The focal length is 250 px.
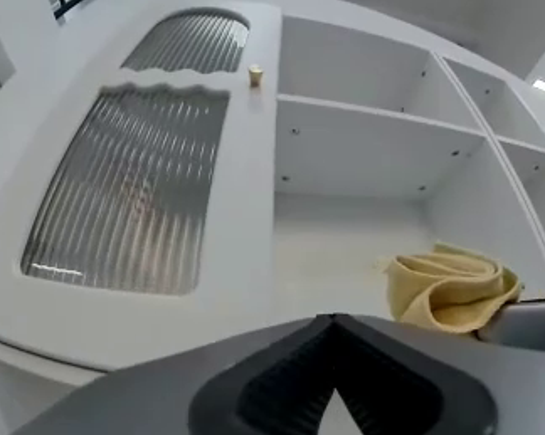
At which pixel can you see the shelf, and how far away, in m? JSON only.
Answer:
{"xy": [365, 113], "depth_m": 0.334}

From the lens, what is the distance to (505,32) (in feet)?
7.658

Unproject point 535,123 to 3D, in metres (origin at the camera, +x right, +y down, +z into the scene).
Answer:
(0.681, -0.234, 0.412)

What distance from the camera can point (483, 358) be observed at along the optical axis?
56 millimetres

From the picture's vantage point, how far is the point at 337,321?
10.3cm

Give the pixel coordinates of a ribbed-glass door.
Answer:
(123, 185)

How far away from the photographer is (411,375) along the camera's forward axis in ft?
0.200

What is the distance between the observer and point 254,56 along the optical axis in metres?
0.345

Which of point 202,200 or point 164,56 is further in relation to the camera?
point 164,56

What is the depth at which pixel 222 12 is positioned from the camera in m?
0.420

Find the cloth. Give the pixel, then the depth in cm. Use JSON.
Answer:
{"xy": [453, 288], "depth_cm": 12.2}

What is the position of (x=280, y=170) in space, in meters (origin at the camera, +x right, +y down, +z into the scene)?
(0.013, -0.087, 0.464)

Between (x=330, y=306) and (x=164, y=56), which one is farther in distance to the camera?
(x=330, y=306)

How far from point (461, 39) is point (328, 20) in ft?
14.329

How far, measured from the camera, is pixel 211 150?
26.7 cm

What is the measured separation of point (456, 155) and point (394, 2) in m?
3.754

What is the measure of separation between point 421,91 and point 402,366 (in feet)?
2.293

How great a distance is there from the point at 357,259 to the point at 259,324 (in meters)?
0.348

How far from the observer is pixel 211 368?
0.243 ft

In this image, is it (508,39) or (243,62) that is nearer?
(243,62)
